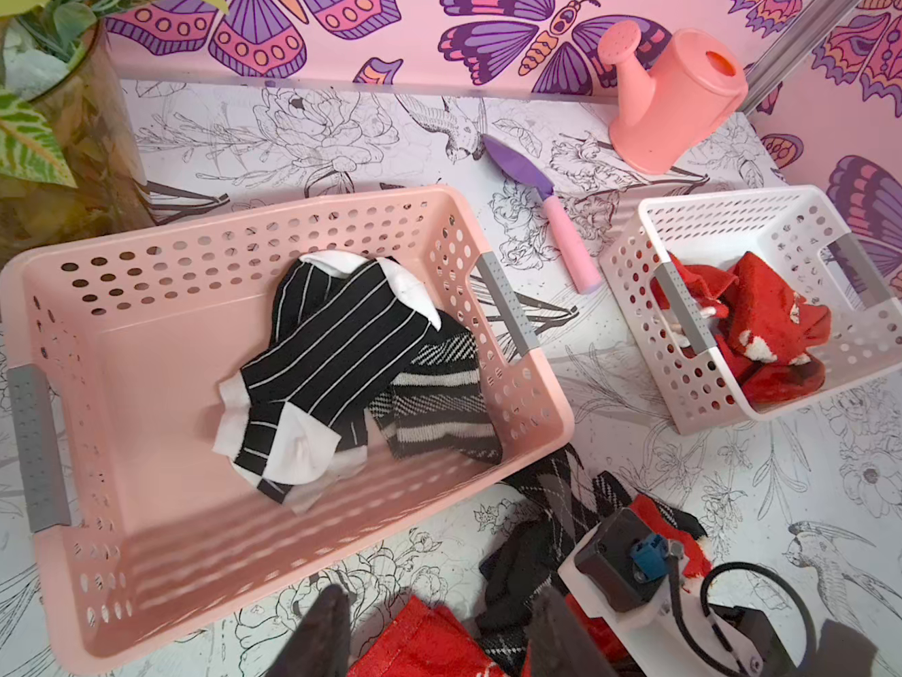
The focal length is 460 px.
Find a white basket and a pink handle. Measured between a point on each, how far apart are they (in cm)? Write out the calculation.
White basket: pixel (780, 222), depth ≈ 56.9 cm
Pink handle: pixel (581, 265), depth ≈ 46.1 cm
Offset across the image ≈ 29.0 cm
Depth offset = 56.9 − 46.1 = 10.8 cm
Straight-line distance = √(offset across the image² + depth offset²) = √(29.0² + 10.8²) = 30.9 cm
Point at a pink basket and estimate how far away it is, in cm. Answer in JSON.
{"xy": [136, 316], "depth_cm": 32.9}
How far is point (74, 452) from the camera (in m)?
0.250
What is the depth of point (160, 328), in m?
0.339
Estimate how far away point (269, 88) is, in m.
0.462
